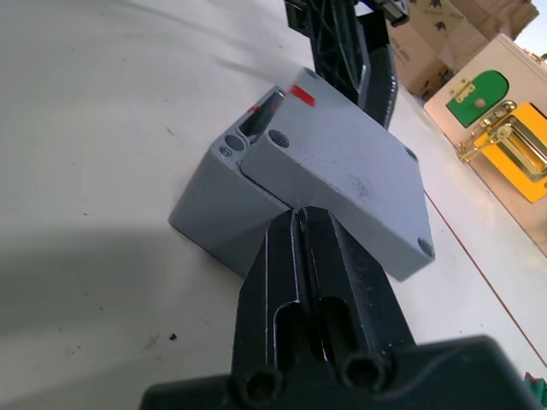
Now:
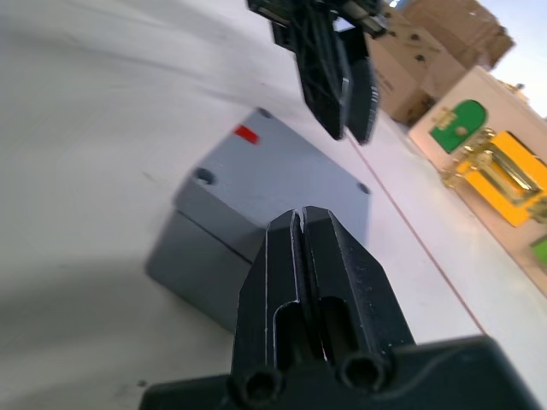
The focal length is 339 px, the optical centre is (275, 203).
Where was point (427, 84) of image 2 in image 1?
[446, 54]
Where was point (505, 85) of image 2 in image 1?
[530, 55]
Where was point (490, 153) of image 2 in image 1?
[510, 126]
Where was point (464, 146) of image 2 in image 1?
[483, 119]
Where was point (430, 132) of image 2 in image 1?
[447, 105]
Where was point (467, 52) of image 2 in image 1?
[489, 21]
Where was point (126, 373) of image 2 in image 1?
[157, 326]
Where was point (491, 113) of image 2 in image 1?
[513, 84]
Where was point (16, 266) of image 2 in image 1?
[41, 214]
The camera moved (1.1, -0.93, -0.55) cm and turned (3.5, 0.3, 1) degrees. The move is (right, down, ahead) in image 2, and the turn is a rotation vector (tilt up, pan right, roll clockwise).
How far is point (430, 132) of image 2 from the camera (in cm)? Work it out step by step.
Match in image 1: (447, 105)
Lens distortion: small
Without the rotation = (447, 105) rotated by (-3.5, -0.3, -1) degrees = (441, 124)
Shift in x = 441 - 430 = 11 px
Pixels from centre = 441 - 275 = 166 px
Depth = (focal length · move right - pixels from centre · move ahead) / shift = (339 · 1.1 - 166 · (-0.55)) / 11 = (372.9 - (-91.3)) / 11 = 464.2 / 11 = 42.2 cm
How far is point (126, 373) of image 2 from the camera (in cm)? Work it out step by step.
Match in image 1: (157, 326)
Lens distortion: small
Without the rotation = (157, 326) rotated by (-3.5, -0.3, -1) degrees = (154, 352)
Shift in x = 154 - 126 = 28 px
Pixels from centre = 154 - 275 = -121 px
Depth = (focal length · move right - pixels from centre · move ahead) / shift = (339 · 1.1 - (-121) · (-0.55)) / 28 = (372.9 - 66.55) / 28 = 306.35 / 28 = 10.9 cm
